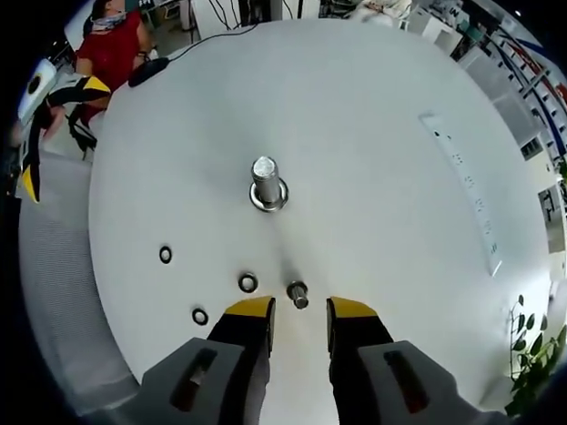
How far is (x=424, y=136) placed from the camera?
0.23 m

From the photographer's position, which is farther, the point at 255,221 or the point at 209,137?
the point at 209,137

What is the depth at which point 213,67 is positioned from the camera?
0.27m

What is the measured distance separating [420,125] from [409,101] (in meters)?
0.06

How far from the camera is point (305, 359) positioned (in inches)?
6.15

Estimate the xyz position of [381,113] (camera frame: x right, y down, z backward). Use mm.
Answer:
(144, -148, -233)

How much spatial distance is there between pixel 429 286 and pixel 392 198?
0.387 feet

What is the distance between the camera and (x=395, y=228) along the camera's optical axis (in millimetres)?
189

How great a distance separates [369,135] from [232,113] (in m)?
0.18

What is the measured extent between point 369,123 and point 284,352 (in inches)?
11.68

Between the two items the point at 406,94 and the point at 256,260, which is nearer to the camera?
the point at 256,260

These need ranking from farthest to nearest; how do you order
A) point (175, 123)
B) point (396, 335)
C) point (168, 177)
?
point (175, 123) > point (168, 177) > point (396, 335)

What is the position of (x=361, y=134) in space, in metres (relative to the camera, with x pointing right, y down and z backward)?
(0.100, -0.102, -0.221)

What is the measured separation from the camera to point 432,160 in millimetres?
214

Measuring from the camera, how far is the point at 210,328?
6.52 inches

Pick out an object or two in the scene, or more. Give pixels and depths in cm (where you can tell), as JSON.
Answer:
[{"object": "large bolt", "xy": [266, 185], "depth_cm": 14.4}, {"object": "table", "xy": [373, 131], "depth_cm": 22.3}, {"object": "small bolt", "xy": [298, 291]}]

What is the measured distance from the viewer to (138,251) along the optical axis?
0.19m

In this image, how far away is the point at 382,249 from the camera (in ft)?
0.60
